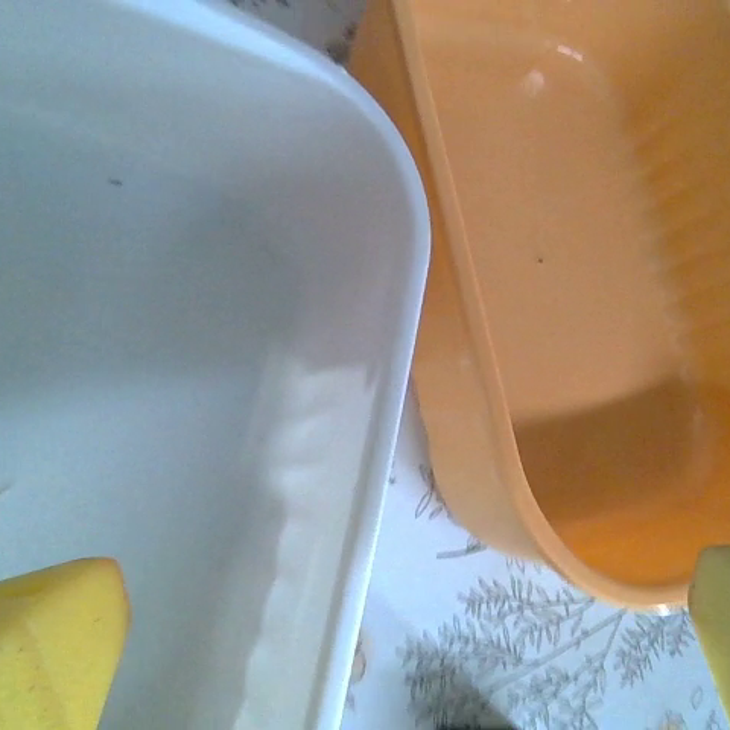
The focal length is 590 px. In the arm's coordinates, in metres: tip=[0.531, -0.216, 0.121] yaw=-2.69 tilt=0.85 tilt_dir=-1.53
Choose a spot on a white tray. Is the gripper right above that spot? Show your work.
White tray: pixel (131, 306)
Where the gripper would land: (275, 570)
Error right in the picture: about -0.049 m
Error up in the picture: about 0.077 m
Picture right, in the arm's axes = (cos(yaw), sin(yaw)) = (cos(-2.69), sin(-2.69)) = (-0.900, -0.436)
Picture up, in the arm's axes = (-sin(yaw), cos(yaw)) = (0.436, -0.900)
Move = error right * picture right + error up * picture up = -0.049 * (-0.900, -0.436) + 0.077 * (0.436, -0.900) = (0.078, -0.048) m
Goal = tip + move = (0.531, -0.216) + (0.078, -0.048) = (0.609, -0.264) m
Distance to move = sqrt(0.078^2 + (-0.048)^2) = 0.092 m
Lined up (within 0.02 m)? 0.092 >= 0.02, so no
